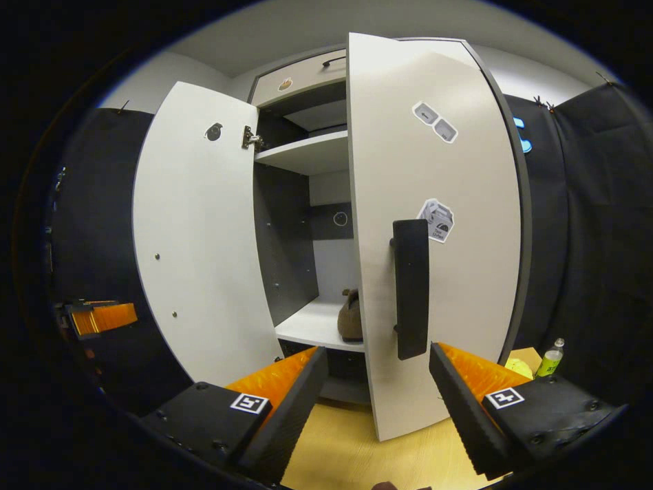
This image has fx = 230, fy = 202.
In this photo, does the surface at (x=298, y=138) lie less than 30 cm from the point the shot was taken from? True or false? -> False
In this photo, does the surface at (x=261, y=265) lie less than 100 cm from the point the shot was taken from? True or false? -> True
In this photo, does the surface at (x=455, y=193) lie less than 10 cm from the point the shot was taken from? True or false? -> False
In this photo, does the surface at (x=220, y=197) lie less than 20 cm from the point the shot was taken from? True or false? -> False
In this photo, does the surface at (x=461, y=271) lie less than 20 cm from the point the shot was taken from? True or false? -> False
